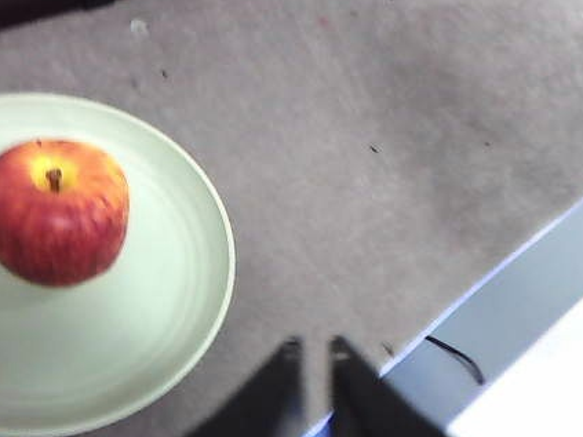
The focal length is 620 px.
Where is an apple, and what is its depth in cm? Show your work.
Location: (53, 211)
Endpoints: (54, 139), (54, 286)
Size in the image = 286 - 139 = 147 px
True size ≈ 7.4 cm
Distance from the camera = focal length · true size / size in the image = 620 · 7.4 / 147 = 31.2 cm
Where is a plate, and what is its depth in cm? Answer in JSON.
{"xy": [142, 341], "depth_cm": 34.3}
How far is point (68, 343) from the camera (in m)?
0.330
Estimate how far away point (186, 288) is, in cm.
36.4
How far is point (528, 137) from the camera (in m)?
0.558
